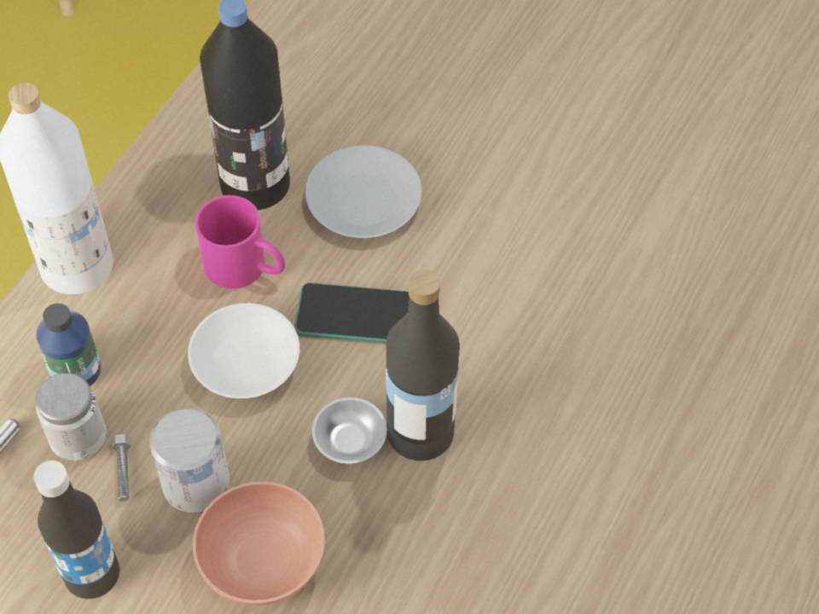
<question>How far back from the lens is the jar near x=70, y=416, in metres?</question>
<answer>1.62 metres</answer>
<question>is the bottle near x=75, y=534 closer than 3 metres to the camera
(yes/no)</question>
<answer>Yes</answer>
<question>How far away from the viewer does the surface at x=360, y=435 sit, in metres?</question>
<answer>1.71 metres</answer>
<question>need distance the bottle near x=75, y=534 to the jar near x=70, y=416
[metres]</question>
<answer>0.17 metres</answer>
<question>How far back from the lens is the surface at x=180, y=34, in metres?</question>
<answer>3.18 metres</answer>
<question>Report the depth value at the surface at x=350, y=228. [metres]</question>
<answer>1.86 metres</answer>
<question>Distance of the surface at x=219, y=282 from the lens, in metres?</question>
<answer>1.81 metres</answer>
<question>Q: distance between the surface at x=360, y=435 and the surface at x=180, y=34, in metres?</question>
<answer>1.69 metres</answer>
